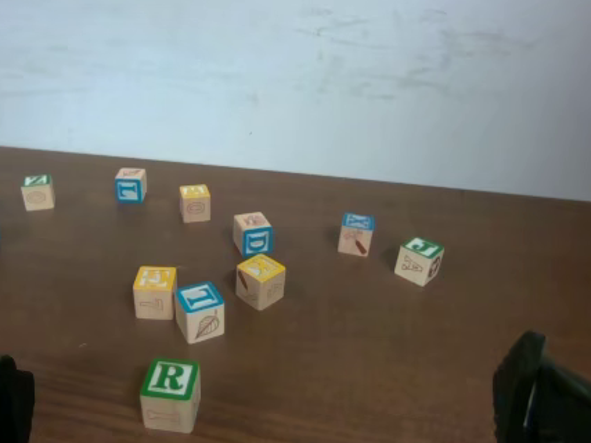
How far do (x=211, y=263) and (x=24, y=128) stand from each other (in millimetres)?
409

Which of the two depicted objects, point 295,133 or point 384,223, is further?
point 295,133

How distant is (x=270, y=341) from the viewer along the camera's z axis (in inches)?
13.56

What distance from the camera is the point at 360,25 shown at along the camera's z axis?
53.7cm

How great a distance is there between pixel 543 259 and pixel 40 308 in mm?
481

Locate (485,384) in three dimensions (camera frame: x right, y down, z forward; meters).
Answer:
(0.131, 0.114, 0.332)

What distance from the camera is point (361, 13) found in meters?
0.531

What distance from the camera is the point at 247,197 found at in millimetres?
551

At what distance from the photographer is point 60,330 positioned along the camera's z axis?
12.85 inches

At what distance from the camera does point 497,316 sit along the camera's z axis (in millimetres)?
401

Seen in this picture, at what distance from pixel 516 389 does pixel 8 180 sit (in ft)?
2.002

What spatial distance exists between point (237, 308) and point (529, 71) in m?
0.442

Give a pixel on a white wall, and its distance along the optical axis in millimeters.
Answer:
(219,54), 557 millimeters

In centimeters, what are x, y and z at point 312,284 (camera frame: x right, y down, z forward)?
(1.4, 5.7, 41.2)

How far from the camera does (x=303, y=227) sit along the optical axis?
19.64 inches

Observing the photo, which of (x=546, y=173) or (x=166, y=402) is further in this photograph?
(x=546, y=173)

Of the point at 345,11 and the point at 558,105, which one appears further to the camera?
the point at 558,105

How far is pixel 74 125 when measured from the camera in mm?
609
